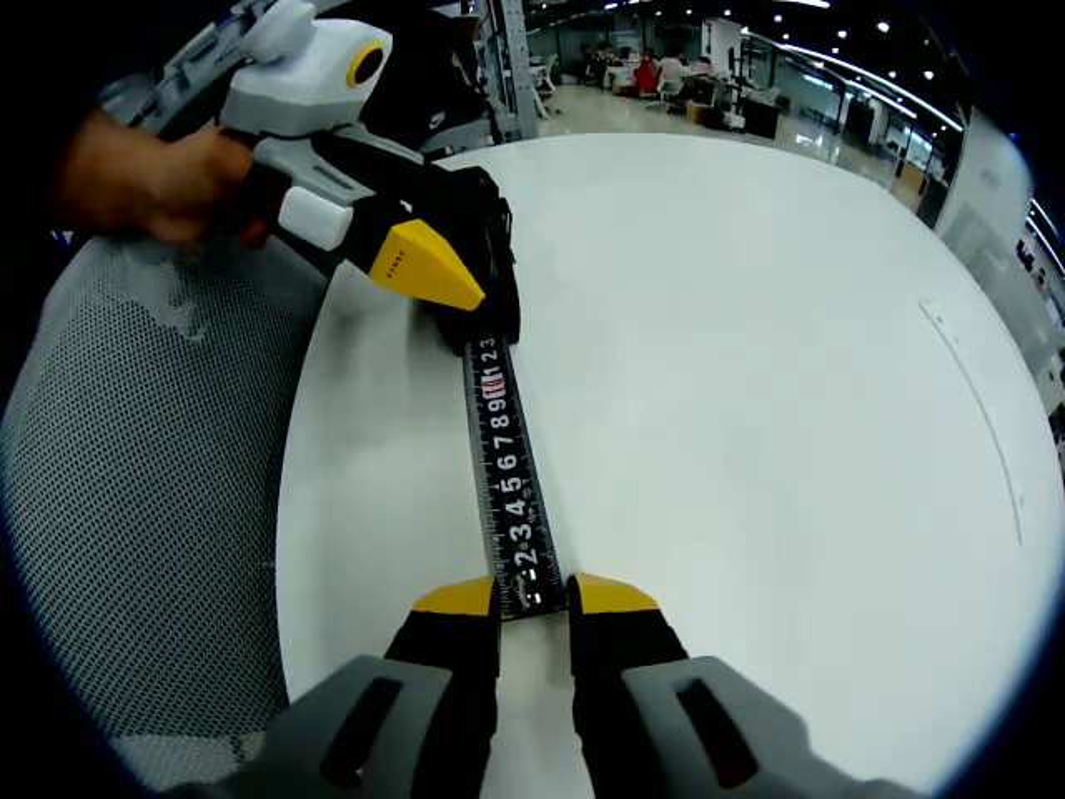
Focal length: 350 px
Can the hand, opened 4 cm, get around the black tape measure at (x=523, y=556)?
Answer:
yes
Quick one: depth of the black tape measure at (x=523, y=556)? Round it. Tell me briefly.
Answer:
The camera is separated from the black tape measure at (x=523, y=556) by 12 cm.
